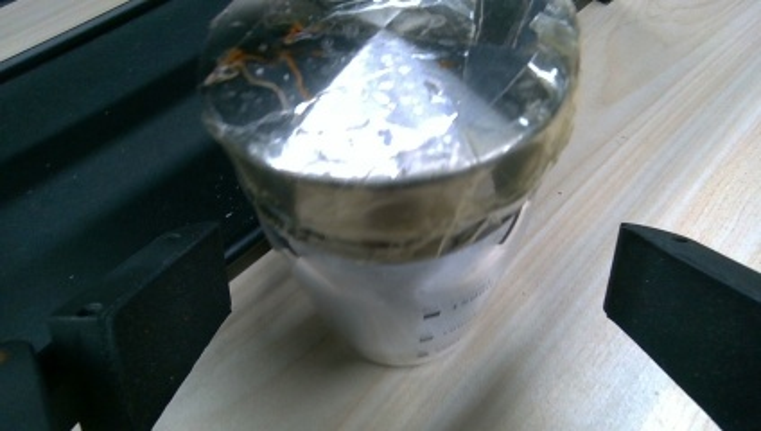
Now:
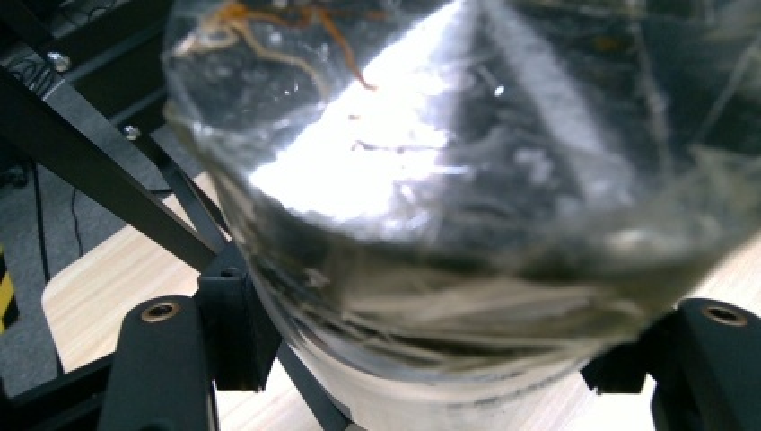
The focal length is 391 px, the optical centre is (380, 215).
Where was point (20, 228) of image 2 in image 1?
out of view
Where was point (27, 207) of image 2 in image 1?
out of view
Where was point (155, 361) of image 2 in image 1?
on the gripper
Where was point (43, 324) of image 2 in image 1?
out of view
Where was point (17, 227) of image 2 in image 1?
out of view
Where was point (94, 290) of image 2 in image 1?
out of view
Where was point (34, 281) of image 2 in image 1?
out of view
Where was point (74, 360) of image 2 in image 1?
out of view
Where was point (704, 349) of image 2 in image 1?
on the gripper
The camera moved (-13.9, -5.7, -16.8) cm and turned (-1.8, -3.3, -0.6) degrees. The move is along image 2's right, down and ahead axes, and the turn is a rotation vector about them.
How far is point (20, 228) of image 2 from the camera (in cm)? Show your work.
Same point in image 1: out of view, so can't triangulate
Depth ≈ 116.0 cm
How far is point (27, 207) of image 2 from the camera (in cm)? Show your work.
Same point in image 1: out of view, so can't triangulate
Depth ≈ 119.9 cm
